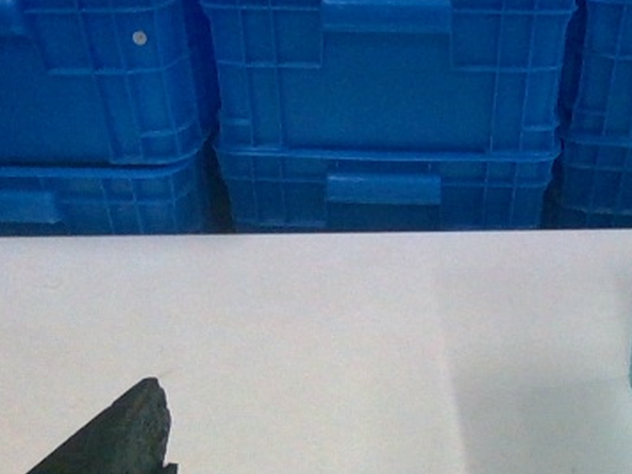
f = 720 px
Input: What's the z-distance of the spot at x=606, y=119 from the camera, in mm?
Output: The distance from the camera to the spot at x=606, y=119 is 634 millimeters.
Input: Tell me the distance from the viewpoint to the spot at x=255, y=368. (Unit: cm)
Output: The spot at x=255, y=368 sits 48.1 centimeters from the camera.
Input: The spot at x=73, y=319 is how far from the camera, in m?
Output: Relative to the camera, the spot at x=73, y=319 sits at a depth of 0.542 meters.
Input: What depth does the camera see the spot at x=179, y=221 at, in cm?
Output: The spot at x=179, y=221 lies at roughly 64.6 centimeters from the camera.
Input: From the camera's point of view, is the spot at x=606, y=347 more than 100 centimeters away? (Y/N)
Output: N
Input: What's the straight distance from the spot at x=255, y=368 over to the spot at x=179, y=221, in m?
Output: The segment joining the spot at x=255, y=368 and the spot at x=179, y=221 has a length of 0.208 meters.
